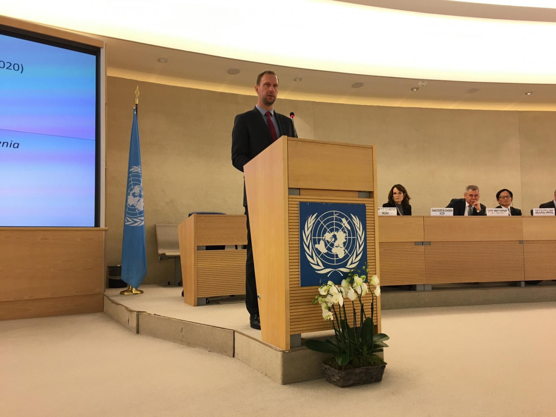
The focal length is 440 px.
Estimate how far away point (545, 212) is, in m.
4.79
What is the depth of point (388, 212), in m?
4.51
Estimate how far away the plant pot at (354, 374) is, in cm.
199.3
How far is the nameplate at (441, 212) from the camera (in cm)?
459.4
